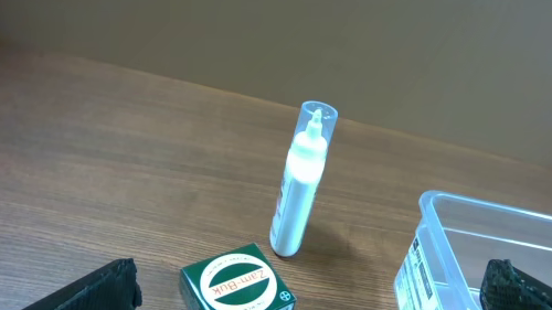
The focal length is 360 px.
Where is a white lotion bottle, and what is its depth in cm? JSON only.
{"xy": [315, 124], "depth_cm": 28.4}
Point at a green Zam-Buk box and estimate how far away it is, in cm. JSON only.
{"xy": [239, 298], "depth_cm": 25.4}
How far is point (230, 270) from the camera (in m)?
0.271
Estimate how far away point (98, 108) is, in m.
0.465
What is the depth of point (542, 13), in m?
0.533
